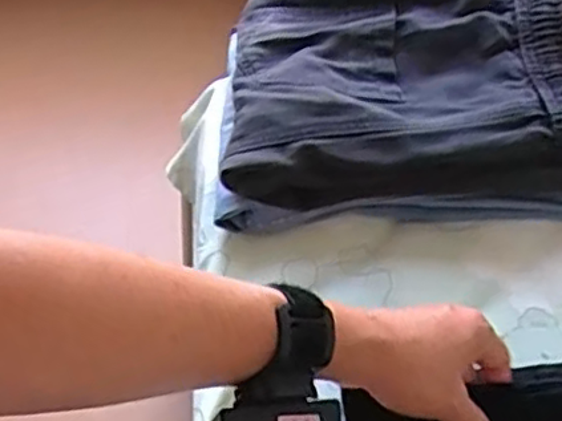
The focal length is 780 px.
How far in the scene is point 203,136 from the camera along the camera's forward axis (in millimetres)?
821

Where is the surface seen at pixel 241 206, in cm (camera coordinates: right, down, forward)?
(-3.3, -0.3, 65.0)

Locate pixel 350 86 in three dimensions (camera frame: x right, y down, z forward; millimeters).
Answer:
(62, -111, 711)

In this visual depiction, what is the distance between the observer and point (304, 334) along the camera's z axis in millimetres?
417

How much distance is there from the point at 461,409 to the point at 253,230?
0.25 meters

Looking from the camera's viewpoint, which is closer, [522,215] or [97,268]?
[97,268]

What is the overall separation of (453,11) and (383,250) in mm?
265

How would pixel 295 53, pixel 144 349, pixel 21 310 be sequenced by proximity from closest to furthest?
1. pixel 21 310
2. pixel 144 349
3. pixel 295 53

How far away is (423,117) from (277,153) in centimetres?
13.8

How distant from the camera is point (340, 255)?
0.65 metres

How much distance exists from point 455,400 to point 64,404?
0.24 metres

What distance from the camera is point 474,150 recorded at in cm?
66.5

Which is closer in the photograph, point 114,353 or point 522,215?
point 114,353

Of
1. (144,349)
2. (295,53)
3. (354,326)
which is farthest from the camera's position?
(295,53)

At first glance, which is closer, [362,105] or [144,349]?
[144,349]

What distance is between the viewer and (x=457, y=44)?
75.4 centimetres

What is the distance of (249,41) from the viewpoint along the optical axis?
2.503ft

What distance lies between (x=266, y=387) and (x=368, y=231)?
268mm

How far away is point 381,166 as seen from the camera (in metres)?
0.65

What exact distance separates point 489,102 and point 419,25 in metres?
0.12

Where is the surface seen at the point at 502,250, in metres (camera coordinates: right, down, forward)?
(0.192, 0.035, 0.682)

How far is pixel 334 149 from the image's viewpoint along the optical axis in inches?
25.41

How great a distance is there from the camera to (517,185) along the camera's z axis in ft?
2.27
